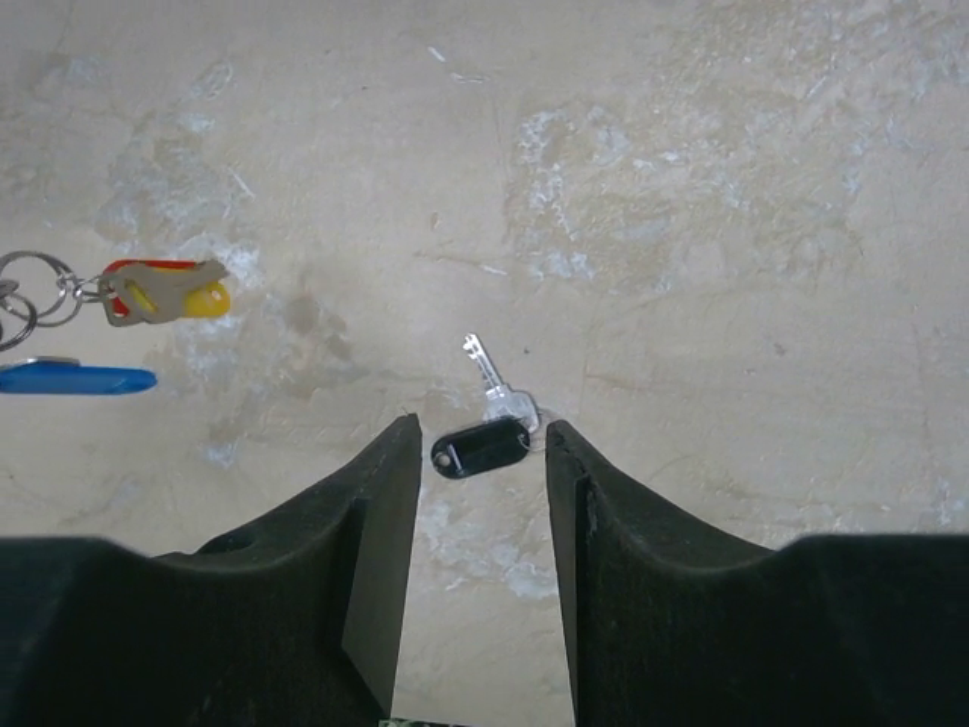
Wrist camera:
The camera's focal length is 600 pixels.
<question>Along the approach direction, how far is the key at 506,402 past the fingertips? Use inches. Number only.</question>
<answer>3.1</answer>
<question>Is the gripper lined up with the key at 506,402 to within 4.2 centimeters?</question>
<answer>no</answer>
